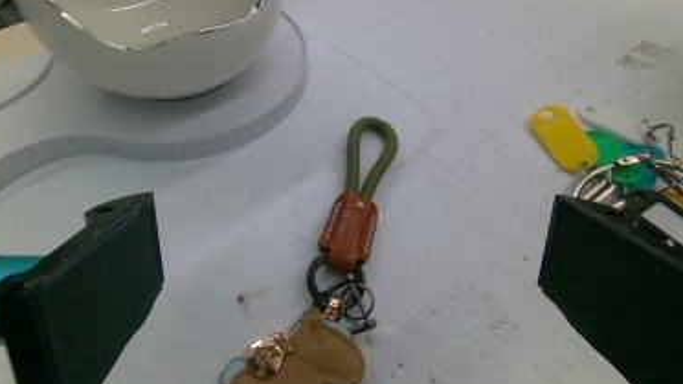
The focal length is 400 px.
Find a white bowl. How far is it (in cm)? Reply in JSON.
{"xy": [156, 30], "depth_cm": 25.2}
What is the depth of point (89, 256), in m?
0.064
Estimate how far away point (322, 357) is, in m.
0.159
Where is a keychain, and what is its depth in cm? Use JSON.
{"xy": [309, 359], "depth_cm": 15.9}
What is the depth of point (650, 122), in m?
0.261
